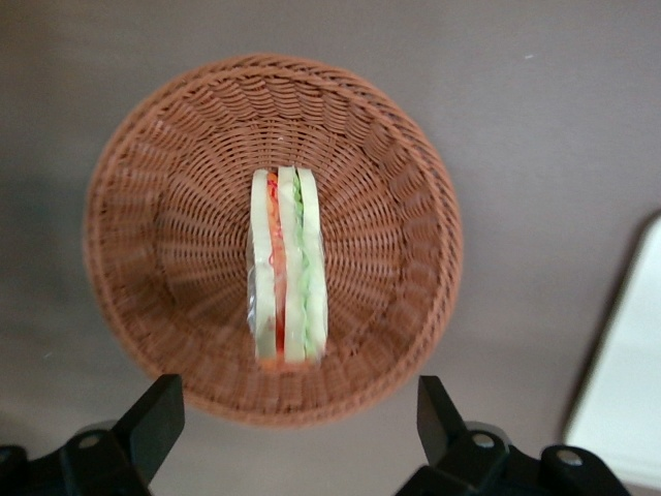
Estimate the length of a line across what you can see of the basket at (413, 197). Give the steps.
Actual span ≈ 28.8 cm
Edge pixels: (119, 127), (430, 351)
Span in pixels = sqrt((430 - 119)^2 + (351 - 127)^2) = 383 px
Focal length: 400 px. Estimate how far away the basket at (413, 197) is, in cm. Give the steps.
Depth = focal length * actual span / span in pixels = 400 * 28.8 / 383 = 30.1 cm
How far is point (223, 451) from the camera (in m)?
0.411
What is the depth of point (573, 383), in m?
0.379
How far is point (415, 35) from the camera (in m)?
0.319
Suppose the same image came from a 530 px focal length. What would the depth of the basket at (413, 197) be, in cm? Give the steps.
Depth = focal length * actual span / span in pixels = 530 * 28.8 / 383 = 39.9 cm
